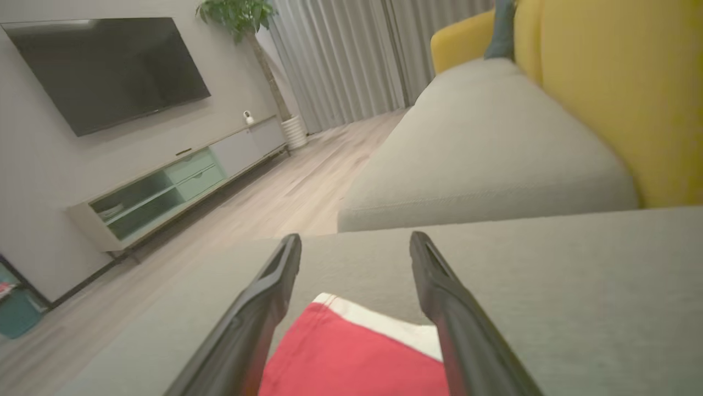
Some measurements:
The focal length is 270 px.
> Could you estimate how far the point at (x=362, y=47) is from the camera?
about 132 in
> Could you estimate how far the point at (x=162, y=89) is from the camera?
about 88 in
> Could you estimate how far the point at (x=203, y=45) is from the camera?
about 106 in
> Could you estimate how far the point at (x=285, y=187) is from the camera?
about 86 in
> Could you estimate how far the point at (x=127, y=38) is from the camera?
about 80 in
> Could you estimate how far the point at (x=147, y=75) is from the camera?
about 84 in
